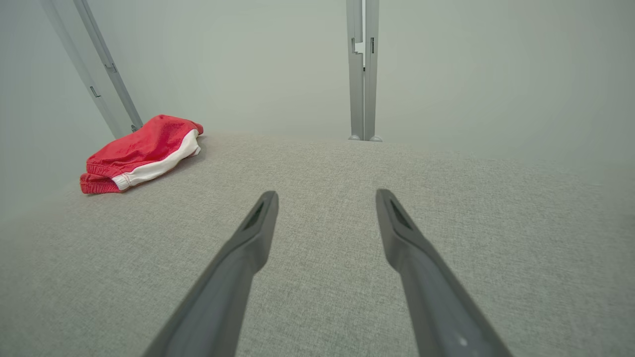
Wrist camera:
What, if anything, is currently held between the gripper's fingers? Nothing
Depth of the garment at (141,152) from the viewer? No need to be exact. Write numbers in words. thirty-eight centimetres
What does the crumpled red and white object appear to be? A piece of fabric, possibly a garment
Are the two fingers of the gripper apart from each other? Yes, there is an open gap between the two fingers.
